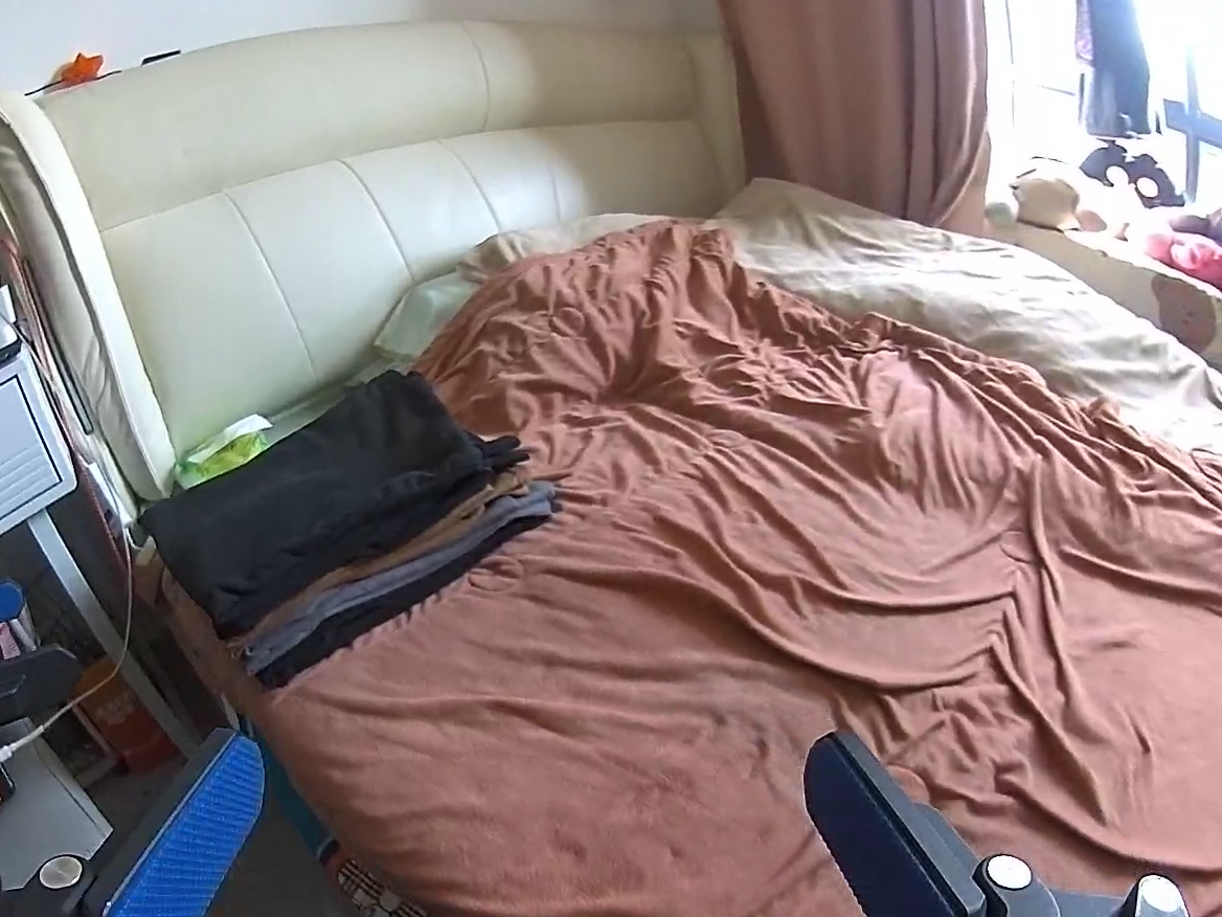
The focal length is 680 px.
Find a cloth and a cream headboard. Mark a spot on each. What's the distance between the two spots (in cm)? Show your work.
Cloth: at (533, 504), depth ≈ 67.0 cm
Cream headboard: at (225, 216), depth ≈ 91.1 cm
Gap across the image ≈ 71.4 cm
Depth gap = 91.1 − 67.0 = 24.1 cm
Straight-line distance = √(gap across the image² + depth gap²) = √(71.4² + 24.1²) = 75.4 cm
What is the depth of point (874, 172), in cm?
135.1
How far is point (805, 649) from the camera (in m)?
0.51
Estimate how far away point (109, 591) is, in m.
0.88
